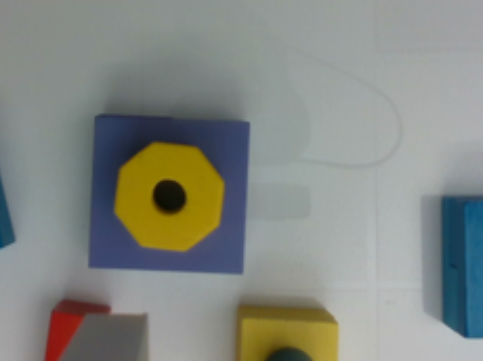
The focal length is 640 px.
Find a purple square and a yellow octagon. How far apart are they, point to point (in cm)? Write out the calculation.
Purple square: at (120, 137), depth ≈ 33.2 cm
Yellow octagon: at (171, 192), depth ≈ 32.1 cm
Difference across the image ≈ 3.8 cm
Depth difference = 33.2 − 32.1 = 1.1 cm
Total distance = √(difference across the image² + depth difference²) = √(3.8² + 1.1²) = 4.0 cm
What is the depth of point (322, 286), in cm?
36.0
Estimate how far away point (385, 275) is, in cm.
35.9
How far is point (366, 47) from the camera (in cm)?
35.8
